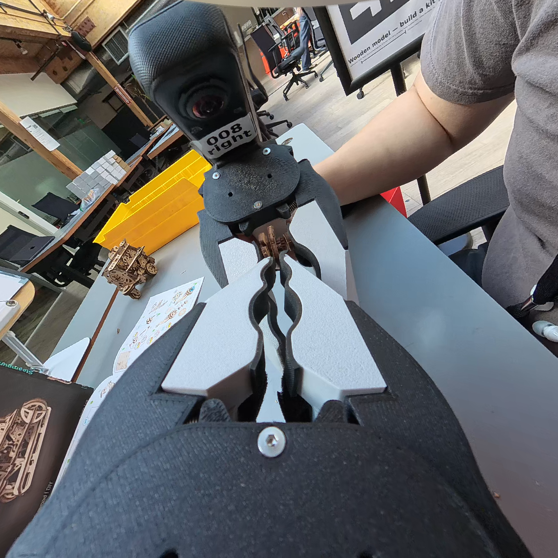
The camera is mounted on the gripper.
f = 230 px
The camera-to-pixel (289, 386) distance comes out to 8.1 centimetres.
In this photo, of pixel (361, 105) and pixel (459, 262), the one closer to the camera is pixel (459, 262).
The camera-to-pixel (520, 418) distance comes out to 13.6 centimetres.
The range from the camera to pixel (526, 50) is 16.1 centimetres.
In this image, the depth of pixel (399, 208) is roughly 110.4 centimetres.
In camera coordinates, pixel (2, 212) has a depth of 388.5 centimetres.
